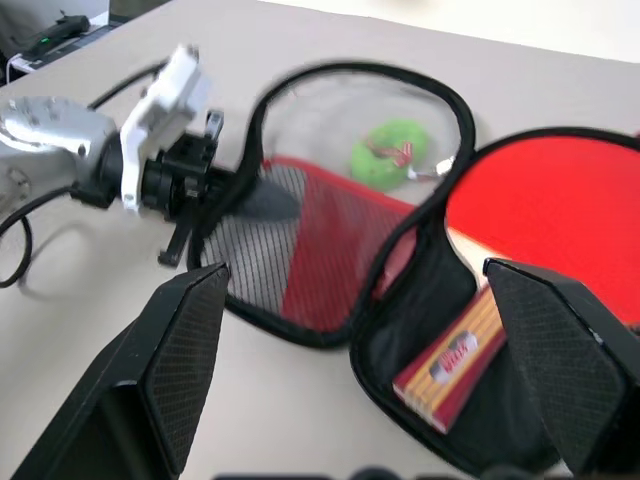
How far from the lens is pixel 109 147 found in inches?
10.17

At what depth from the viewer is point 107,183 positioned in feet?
0.862

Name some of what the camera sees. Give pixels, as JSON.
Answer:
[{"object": "small green ring", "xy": [392, 154]}]

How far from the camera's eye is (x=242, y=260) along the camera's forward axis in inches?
11.02

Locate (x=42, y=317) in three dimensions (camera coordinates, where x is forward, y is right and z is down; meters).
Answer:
(0.295, -0.206, 0.059)

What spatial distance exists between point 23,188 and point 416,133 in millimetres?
308

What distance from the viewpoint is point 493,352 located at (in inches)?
8.46

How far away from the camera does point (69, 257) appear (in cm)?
32.8

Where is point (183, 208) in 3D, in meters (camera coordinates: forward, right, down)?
(0.288, -0.096, -0.023)

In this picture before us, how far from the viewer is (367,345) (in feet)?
0.769

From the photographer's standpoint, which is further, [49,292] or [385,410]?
[49,292]

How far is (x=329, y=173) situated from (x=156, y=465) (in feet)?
0.898

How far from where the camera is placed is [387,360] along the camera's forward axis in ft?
0.741

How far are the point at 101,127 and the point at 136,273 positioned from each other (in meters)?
0.112

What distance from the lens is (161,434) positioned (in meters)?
0.065

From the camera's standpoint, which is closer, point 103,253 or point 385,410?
point 385,410

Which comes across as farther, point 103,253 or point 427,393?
point 103,253

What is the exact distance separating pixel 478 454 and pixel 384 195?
18.2 cm
